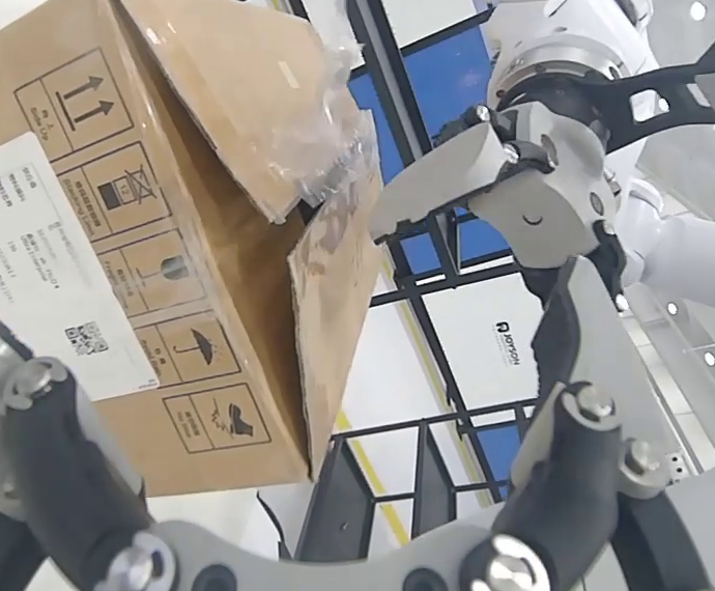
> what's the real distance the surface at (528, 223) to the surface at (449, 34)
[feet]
9
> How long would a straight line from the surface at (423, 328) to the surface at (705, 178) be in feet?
11
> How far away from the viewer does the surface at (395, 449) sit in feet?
8
